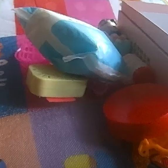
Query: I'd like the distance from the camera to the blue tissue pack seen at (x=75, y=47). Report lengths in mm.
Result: The depth is 179mm.
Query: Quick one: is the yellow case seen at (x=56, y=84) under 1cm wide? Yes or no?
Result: no
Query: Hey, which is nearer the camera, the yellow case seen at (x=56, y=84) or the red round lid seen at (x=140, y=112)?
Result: The red round lid, by the look of it.
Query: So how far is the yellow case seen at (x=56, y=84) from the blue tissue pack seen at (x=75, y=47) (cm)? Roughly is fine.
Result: roughly 4cm
